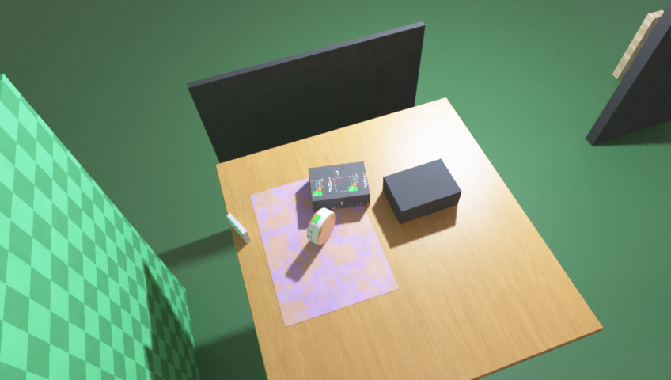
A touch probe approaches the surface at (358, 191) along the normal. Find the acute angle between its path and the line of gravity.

1°

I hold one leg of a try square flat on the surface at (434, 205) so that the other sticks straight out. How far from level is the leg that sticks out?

0°

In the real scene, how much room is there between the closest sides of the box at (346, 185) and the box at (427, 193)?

3.9cm

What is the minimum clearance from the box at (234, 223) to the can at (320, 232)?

14.3cm

